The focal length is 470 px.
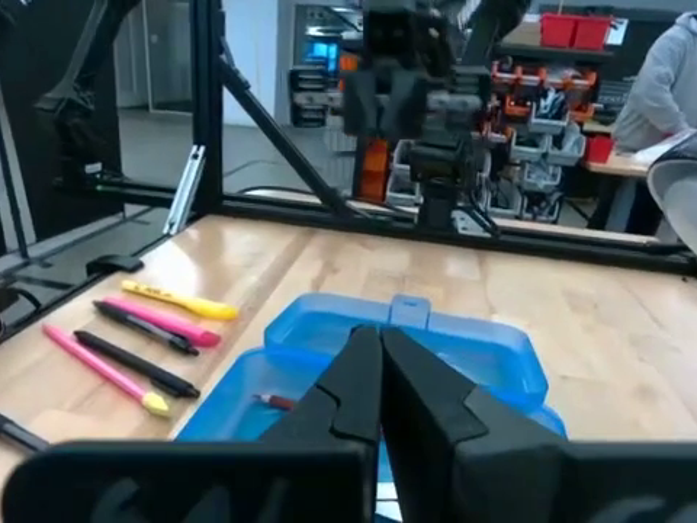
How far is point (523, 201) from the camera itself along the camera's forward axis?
2170mm

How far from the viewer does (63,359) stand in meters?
0.369

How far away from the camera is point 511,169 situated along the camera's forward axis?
7.028 feet

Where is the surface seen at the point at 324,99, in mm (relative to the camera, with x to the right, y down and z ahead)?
(-22, -149, 438)

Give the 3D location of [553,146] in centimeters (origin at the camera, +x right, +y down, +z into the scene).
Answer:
(86.7, -48.7, 203.1)

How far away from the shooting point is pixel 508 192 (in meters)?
2.204

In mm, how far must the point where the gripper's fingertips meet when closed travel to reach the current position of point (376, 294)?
420

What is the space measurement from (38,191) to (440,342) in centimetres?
261.7

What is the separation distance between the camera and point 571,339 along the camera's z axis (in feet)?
1.549

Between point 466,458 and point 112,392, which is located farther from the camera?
point 112,392

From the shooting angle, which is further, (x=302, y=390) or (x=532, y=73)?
(x=532, y=73)

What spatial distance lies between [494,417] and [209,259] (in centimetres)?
54.9

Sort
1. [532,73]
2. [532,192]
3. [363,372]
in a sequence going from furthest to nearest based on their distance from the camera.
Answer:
1. [532,192]
2. [532,73]
3. [363,372]

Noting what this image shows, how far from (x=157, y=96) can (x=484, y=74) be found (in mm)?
4568

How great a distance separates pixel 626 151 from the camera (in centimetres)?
204.8

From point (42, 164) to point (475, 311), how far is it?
2.605 meters

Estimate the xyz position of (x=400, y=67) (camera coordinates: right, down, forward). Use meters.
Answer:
(0.045, -0.170, 0.418)

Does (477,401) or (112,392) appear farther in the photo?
(112,392)

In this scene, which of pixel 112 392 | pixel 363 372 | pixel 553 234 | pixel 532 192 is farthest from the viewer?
pixel 532 192

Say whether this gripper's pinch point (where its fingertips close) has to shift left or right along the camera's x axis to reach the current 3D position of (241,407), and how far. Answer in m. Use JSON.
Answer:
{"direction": "left", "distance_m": 0.081}

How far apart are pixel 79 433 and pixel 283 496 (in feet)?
1.082

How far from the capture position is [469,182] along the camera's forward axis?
2.252 feet

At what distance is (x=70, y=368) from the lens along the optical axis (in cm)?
36.1

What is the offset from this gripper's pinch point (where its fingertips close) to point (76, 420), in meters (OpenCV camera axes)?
(-0.191, 0.089, 0.202)

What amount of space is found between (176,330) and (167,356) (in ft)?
0.102

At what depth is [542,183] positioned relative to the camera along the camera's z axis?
2.089 m

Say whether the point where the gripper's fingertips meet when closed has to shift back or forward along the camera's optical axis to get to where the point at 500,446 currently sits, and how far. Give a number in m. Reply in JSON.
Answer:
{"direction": "back", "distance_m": 0.053}
